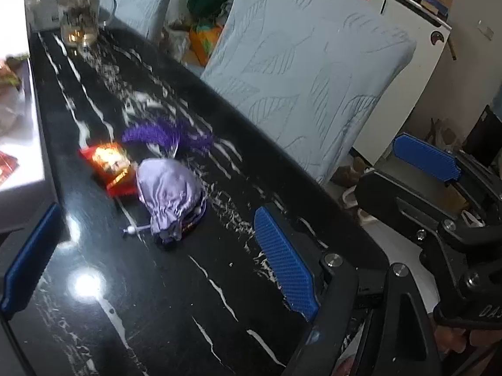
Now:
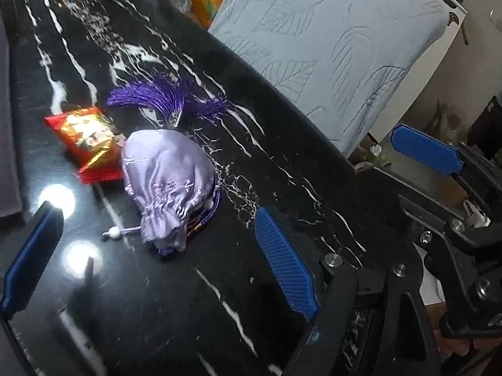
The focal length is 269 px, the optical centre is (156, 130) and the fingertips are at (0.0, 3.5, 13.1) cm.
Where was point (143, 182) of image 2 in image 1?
[152, 193]
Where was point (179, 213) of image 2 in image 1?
[176, 213]
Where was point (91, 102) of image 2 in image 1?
[109, 139]
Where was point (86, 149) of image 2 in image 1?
[111, 173]
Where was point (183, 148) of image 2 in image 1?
[179, 171]
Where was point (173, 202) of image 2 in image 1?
[172, 205]
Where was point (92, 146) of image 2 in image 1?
[115, 170]
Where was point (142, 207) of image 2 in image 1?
[151, 210]
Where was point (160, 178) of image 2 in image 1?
[163, 190]
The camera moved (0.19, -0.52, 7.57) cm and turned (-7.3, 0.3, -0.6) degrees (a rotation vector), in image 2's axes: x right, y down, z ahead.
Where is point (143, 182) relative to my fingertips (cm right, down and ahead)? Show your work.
Same point in image 1: (152, 193)
Lens distortion: small
With the camera's turn undone = (152, 193) rotated by (7.3, -0.3, 0.6) degrees = (150, 158)
Parallax in y = 158 − 182 = -24 px
Pixels from centre = 158 − 130 = 28 px
Depth = (focal length × move down − pixels from centre × move ahead) / parallax = (269 × (-0.52) − 28 × 7.57) / (-24) = (-139.88 − 211.96) / (-24) = -351.84 / (-24) = 14.7 cm
Right of the camera = (x − centre x) × depth / focal length = (143 − 156) × 14.7 / 269 = -0.7 cm
Down from the camera = (y − centre y) × depth / focal length = (182 − 130) × 14.7 / 269 = 2.8 cm
From the fingertips = (right, down, depth) − fingertips = (-0.7, 2.8, 14.7) − (0.0, 3.5, 13.1) = (-0.7, -0.7, 1.6) cm
Between the fingers? no
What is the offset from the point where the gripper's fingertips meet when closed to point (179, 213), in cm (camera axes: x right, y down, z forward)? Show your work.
Same point in image 1: (176, 213)
Lens distortion: small
With the camera's turn undone = (176, 213) rotated by (7.3, -0.3, 0.6) degrees = (173, 177)
Parallax in y = 177 − 213 = -36 px
Pixels from centre = 177 − 130 = 47 px
Depth = (focal length × move down − pixels from centre × move ahead) / parallax = (269 × (-0.52) − 47 × 7.57) / (-36) = (-139.88 − 355.79) / (-36) = -495.67 / (-36) = 13.8 cm
Right of the camera = (x − centre x) × depth / focal length = (179 − 156) × 13.8 / 269 = 1.2 cm
Down from the camera = (y − centre y) × depth / focal length = (213 − 130) × 13.8 / 269 = 4.3 cm
From the fingertips = (right, down, depth) − fingertips = (1.2, 4.3, 13.8) − (0.0, 3.5, 13.1) = (1.2, 0.8, 0.7) cm
Between the fingers? maybe
